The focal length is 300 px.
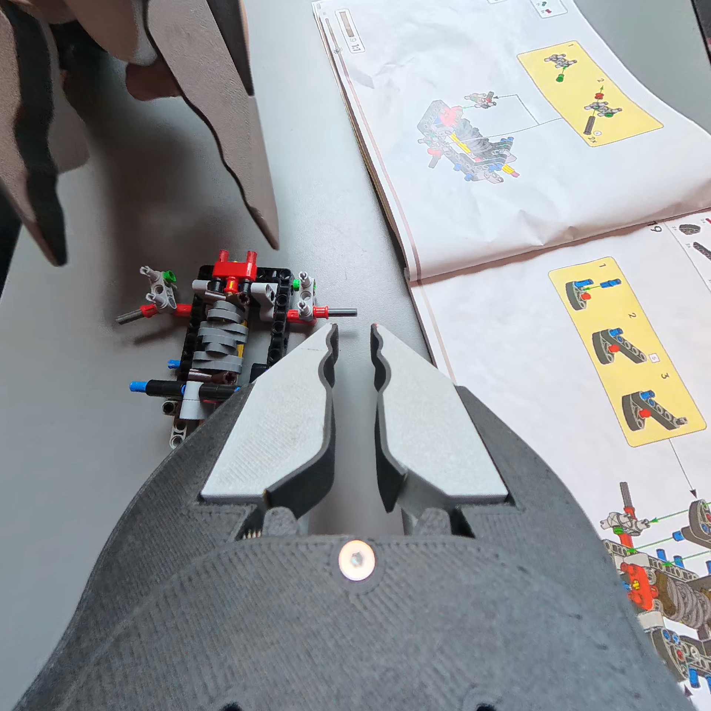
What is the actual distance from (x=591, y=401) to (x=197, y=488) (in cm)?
17.8

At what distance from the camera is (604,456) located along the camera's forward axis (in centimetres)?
14.6

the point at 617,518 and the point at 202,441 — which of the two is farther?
the point at 617,518

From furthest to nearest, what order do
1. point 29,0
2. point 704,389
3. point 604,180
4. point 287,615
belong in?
point 604,180 > point 704,389 > point 29,0 > point 287,615

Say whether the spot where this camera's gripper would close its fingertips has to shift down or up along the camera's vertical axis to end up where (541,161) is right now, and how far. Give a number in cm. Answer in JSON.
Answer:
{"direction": "up", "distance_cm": 10.7}

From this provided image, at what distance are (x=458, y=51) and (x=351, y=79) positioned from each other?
8.4 cm

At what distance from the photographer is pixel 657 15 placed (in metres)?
0.23

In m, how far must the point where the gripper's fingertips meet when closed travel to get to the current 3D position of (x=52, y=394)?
0.18

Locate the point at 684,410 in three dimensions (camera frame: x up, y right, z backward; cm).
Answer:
(-2.8, 16.5, -14.9)

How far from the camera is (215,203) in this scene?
20.1 cm

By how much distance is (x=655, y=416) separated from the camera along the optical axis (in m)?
0.15

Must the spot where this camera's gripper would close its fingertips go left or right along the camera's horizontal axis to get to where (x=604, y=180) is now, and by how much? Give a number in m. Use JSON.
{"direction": "right", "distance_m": 0.146}

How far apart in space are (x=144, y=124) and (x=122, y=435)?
22.5 cm

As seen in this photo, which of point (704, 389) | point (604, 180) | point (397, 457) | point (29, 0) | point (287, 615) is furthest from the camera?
point (604, 180)

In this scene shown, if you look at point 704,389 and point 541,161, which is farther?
point 541,161

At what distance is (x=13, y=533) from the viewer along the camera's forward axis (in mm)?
153

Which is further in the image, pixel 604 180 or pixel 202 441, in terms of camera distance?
pixel 604 180

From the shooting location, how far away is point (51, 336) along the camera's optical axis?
0.18 meters

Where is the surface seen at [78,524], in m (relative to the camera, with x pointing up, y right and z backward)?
(-0.086, -0.142, -0.153)

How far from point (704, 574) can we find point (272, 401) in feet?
0.66

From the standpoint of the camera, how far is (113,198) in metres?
0.21

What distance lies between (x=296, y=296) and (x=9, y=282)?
0.618 ft

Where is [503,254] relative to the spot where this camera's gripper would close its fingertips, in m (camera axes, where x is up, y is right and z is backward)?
(0.043, 0.085, -0.017)

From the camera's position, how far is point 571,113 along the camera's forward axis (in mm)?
197

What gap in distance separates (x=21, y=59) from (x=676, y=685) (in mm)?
242

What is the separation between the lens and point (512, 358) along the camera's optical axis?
0.16 m

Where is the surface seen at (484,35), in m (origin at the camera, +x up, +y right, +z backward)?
(0.244, 0.099, -0.227)
